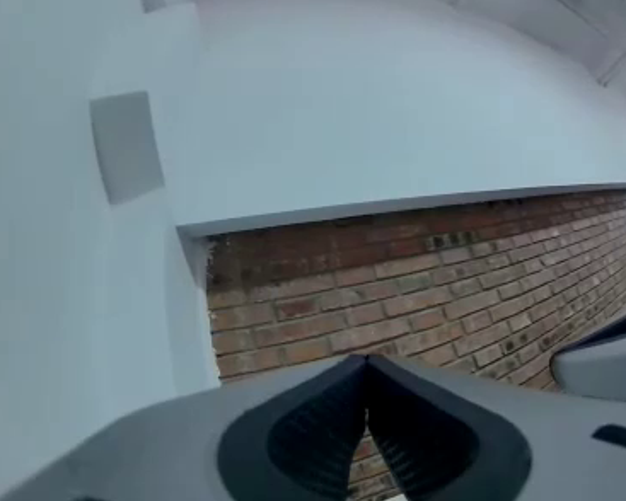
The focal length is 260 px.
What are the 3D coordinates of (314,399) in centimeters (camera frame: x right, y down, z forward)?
(-0.1, 4.7, 7.6)

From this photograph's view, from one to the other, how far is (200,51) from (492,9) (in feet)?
7.690

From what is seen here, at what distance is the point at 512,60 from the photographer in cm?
110.7

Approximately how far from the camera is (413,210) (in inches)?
32.95

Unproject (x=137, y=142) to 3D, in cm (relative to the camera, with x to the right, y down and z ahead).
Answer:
(-39.5, -22.7, 50.4)

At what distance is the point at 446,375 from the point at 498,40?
230.8cm

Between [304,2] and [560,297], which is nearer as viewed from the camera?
[560,297]

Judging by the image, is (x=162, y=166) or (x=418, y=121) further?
(x=418, y=121)

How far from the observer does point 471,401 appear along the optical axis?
61 mm

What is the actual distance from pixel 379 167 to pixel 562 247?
98.4 cm

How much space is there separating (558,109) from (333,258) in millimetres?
1672

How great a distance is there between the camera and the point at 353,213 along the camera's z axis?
0.711m

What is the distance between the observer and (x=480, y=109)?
84.1cm

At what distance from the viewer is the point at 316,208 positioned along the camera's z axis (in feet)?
2.121

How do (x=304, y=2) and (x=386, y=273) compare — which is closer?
(x=386, y=273)

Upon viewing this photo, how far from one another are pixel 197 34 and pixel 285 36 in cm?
35.2

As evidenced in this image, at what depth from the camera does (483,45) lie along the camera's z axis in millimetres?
1106

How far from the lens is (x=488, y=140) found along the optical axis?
78.4 centimetres

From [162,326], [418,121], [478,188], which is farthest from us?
[418,121]

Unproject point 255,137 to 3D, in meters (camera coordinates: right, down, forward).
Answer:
(-0.170, -0.313, 0.686)

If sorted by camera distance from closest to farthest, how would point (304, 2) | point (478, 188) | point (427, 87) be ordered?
point (478, 188) < point (427, 87) < point (304, 2)

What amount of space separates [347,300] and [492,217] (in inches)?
26.78

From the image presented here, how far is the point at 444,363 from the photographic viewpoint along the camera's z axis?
2.217ft
